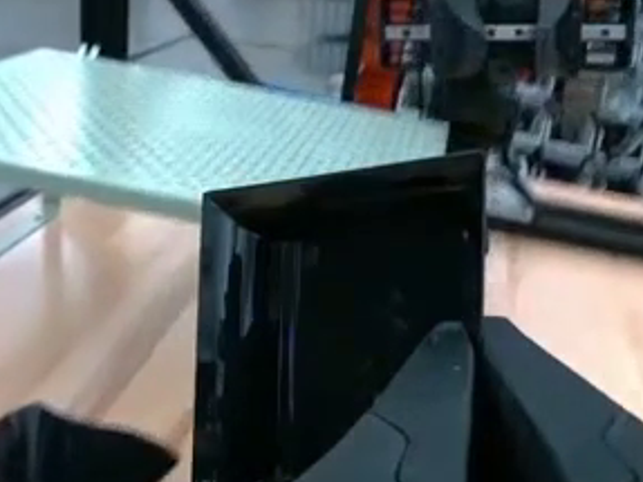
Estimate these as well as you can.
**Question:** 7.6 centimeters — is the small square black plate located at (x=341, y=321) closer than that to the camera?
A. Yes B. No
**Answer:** B. No

